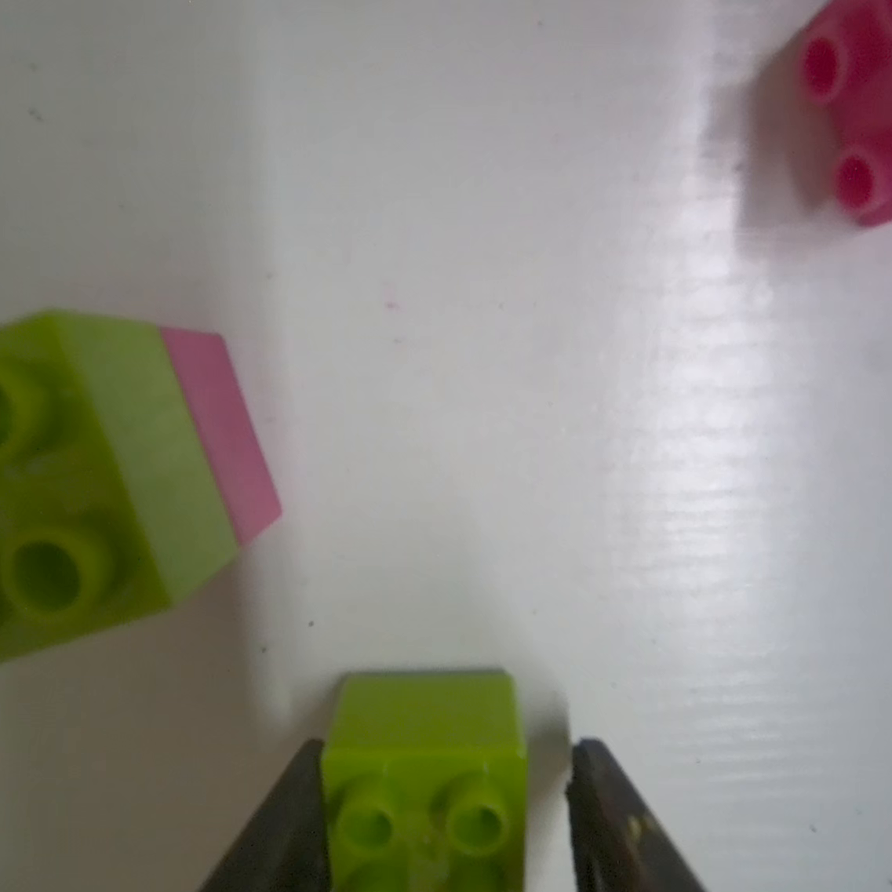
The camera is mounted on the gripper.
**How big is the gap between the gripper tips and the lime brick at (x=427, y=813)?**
1.5 centimetres

